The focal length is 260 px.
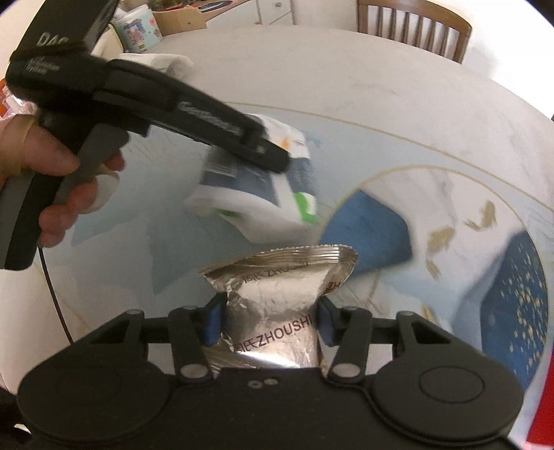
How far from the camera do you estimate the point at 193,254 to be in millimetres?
200

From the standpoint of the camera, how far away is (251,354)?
11.7 centimetres

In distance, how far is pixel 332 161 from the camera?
22.3 centimetres

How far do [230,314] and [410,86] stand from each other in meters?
0.350

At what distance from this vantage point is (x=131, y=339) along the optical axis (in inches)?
2.64

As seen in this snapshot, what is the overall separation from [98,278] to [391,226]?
0.262 metres

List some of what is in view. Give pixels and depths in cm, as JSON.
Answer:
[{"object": "silver foil pouch", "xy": [277, 287], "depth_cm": 12.4}]

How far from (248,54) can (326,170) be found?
0.944 ft

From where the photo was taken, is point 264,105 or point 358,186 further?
point 264,105

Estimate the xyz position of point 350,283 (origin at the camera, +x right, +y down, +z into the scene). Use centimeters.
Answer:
(5.5, 3.2, 17.4)

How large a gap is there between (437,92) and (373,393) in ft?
1.240

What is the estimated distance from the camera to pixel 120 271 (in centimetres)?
20.2

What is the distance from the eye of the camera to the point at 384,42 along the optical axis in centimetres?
33.7

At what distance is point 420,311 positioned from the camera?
15.7 centimetres

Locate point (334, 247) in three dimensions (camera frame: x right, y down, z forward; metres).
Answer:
(0.033, 0.005, 0.135)

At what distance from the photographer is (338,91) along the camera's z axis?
0.271 m

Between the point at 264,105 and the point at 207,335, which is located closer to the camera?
the point at 207,335

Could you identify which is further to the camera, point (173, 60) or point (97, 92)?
point (173, 60)
